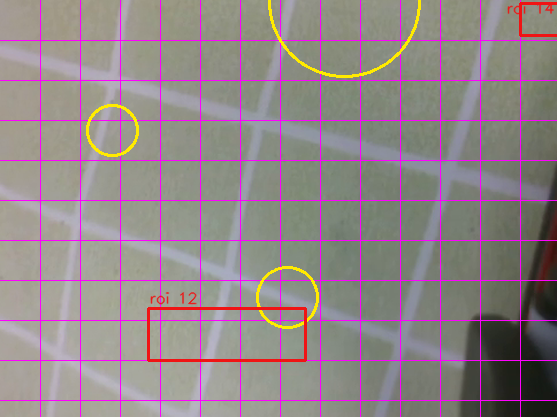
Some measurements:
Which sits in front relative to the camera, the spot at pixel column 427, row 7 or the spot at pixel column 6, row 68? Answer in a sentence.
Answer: Of the spot at pixel column 427, row 7 and the spot at pixel column 6, row 68, nearest the camera position is the spot at pixel column 427, row 7.
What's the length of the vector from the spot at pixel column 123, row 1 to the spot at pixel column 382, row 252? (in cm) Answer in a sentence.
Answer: Measured in 3D, the distance from the spot at pixel column 123, row 1 to the spot at pixel column 382, row 252 is 9.8 cm.
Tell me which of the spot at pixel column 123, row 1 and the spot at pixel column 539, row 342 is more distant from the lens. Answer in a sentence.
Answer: Of the spot at pixel column 123, row 1 and the spot at pixel column 539, row 342, the camera is farther from the spot at pixel column 123, row 1.
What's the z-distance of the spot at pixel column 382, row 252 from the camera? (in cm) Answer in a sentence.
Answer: The distance between the lens and the spot at pixel column 382, row 252 is 15.9 cm.
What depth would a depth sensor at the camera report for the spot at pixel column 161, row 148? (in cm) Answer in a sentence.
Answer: The camera depth at the spot at pixel column 161, row 148 is 18.7 cm.
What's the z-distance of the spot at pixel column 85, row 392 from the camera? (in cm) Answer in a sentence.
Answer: Seen from the camera, the spot at pixel column 85, row 392 lies at a depth of 20.2 cm.
